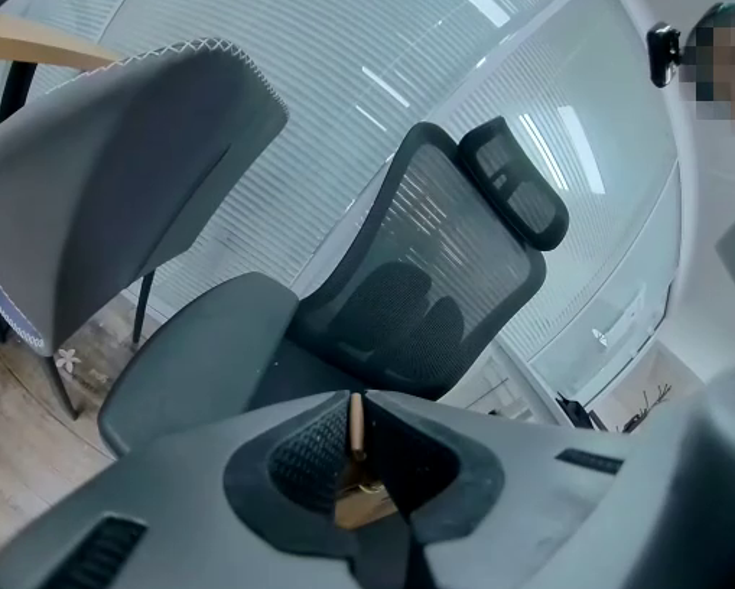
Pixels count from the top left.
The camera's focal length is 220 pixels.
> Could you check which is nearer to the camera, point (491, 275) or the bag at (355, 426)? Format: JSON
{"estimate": "bag at (355, 426)"}
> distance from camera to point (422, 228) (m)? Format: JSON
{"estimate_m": 0.432}
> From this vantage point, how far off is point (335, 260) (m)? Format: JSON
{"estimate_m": 0.581}
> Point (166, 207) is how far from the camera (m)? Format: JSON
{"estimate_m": 0.193}
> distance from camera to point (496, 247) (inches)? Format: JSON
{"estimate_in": 19.2}
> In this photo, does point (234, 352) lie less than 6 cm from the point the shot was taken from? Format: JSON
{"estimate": false}
